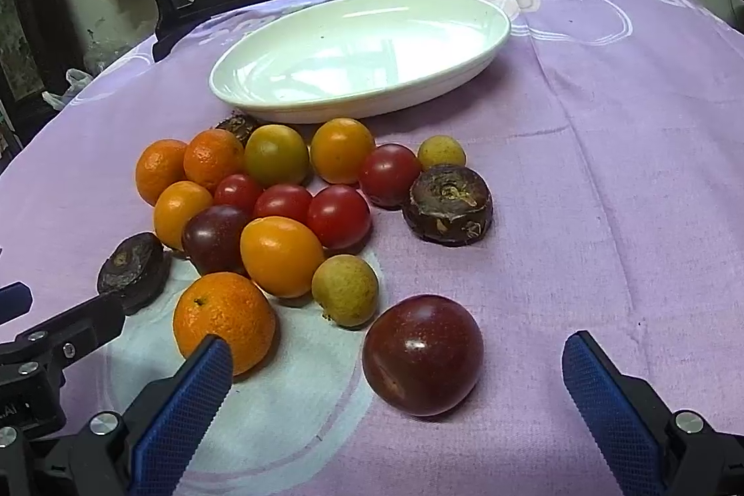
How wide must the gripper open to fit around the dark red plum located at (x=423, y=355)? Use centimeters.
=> 3.9 centimeters
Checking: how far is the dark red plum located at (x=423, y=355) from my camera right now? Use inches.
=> 4.7 inches
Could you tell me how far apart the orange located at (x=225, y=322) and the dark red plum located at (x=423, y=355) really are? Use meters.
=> 0.077 meters
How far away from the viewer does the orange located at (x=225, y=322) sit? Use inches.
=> 5.6 inches
